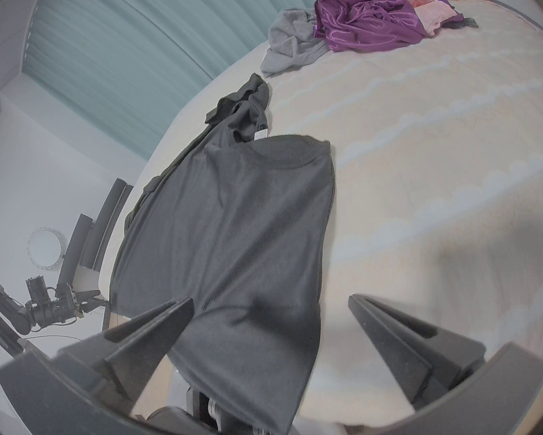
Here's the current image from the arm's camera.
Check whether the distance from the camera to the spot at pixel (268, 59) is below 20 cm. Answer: No
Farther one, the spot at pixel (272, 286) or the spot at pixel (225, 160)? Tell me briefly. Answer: The spot at pixel (225, 160).
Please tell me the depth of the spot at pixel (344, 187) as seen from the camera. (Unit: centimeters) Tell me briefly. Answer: Maybe 12.7 cm.
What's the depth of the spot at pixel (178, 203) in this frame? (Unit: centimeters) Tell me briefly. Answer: Roughly 27.9 cm from the viewpoint.
